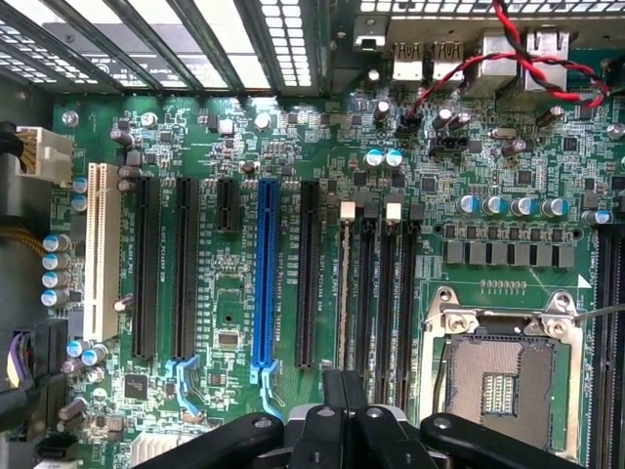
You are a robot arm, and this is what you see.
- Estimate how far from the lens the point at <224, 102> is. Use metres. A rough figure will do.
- It's roughly 0.19 m from the lens.
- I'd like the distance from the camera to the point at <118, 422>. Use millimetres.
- It's about 196 mm away.
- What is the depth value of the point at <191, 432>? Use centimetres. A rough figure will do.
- Roughly 20 cm.
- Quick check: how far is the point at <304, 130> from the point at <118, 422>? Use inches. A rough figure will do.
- The distance is about 7 in.
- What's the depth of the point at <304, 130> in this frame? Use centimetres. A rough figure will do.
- Looks like 19 cm.
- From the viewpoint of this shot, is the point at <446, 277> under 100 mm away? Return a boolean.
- false
